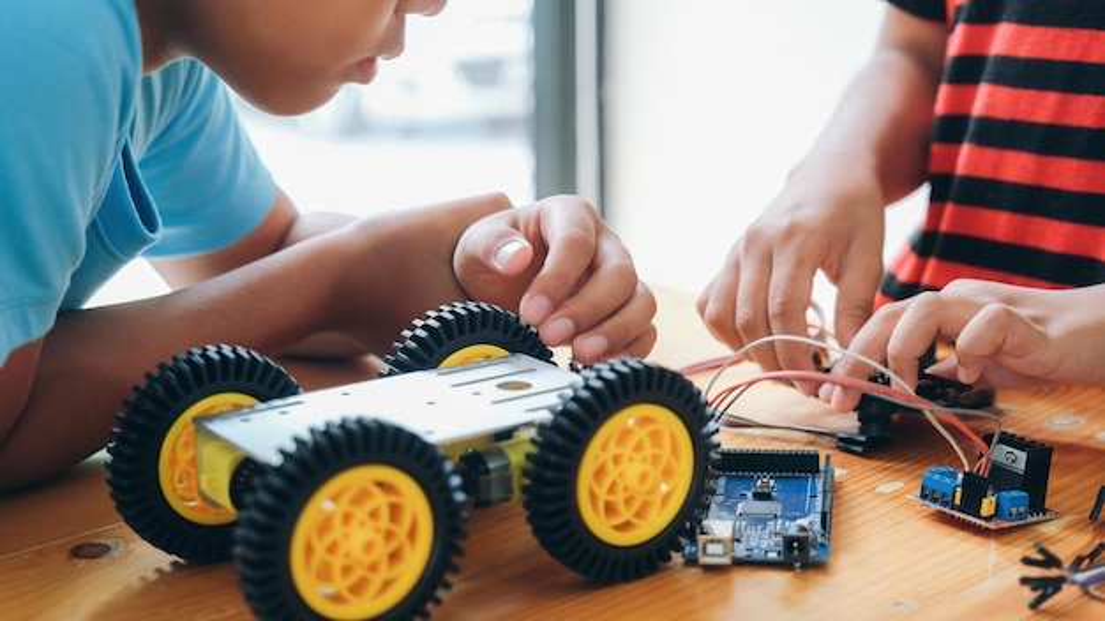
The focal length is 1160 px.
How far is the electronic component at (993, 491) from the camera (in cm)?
60.0
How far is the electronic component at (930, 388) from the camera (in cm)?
71.5
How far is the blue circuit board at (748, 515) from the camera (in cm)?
58.9
